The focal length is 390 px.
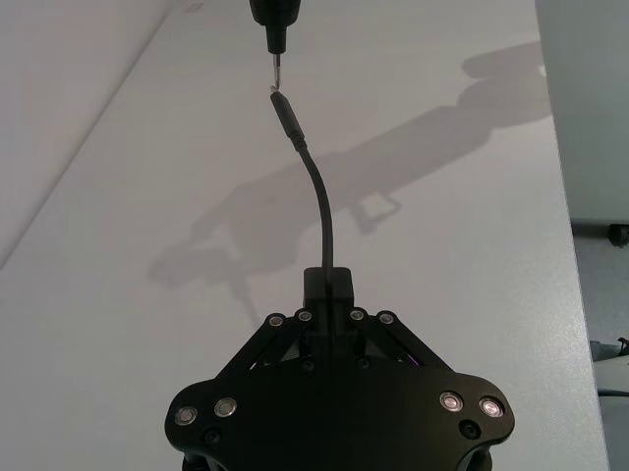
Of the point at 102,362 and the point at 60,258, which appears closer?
the point at 102,362

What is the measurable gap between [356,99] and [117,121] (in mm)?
300

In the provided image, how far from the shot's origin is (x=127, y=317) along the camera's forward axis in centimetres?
31.4

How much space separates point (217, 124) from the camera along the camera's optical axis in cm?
43.6

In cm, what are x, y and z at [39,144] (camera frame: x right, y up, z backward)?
(-32.7, 11.1, -45.7)

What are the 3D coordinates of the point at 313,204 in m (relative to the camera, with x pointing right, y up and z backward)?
(0.000, 0.029, -0.345)

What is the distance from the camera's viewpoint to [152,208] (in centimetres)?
37.7

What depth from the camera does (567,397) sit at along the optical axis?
0.235 meters

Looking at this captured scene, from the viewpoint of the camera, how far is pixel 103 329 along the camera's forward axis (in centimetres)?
31.3

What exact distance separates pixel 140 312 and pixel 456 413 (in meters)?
0.281

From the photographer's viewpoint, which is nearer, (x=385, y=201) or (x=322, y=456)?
(x=322, y=456)

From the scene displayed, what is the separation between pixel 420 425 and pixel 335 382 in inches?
0.97

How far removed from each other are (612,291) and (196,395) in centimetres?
123.0

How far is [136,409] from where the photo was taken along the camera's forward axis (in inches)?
10.74

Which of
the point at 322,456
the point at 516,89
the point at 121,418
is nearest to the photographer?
the point at 322,456

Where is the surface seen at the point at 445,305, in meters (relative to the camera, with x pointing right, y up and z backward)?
(0.095, -0.049, -0.277)

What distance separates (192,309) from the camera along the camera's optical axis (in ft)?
1.012

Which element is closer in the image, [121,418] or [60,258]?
[121,418]

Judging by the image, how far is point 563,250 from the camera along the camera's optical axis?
290 millimetres

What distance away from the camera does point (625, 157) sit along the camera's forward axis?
0.909 metres

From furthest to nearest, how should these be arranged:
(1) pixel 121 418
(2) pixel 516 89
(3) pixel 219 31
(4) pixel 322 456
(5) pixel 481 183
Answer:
1. (3) pixel 219 31
2. (2) pixel 516 89
3. (5) pixel 481 183
4. (1) pixel 121 418
5. (4) pixel 322 456

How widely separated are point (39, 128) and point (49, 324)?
0.265 metres

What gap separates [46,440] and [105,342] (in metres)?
0.073
